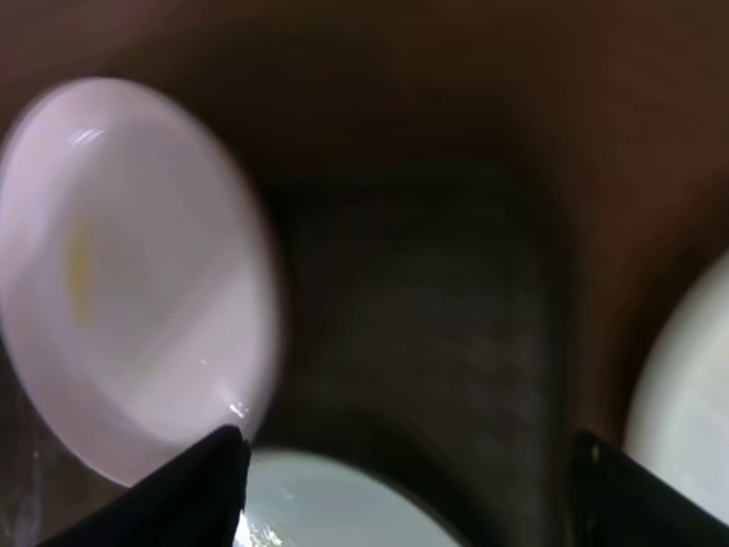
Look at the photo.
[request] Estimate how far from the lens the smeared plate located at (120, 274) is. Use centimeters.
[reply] about 27.0 centimeters
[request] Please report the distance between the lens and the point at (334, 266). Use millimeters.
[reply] about 211 millimeters
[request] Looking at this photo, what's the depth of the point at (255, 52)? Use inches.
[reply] about 9.2 inches
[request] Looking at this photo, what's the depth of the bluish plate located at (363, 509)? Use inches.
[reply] about 7.6 inches
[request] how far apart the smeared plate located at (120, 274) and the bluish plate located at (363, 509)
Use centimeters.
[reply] about 17.5 centimeters
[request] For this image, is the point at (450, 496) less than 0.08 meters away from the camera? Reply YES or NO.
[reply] NO
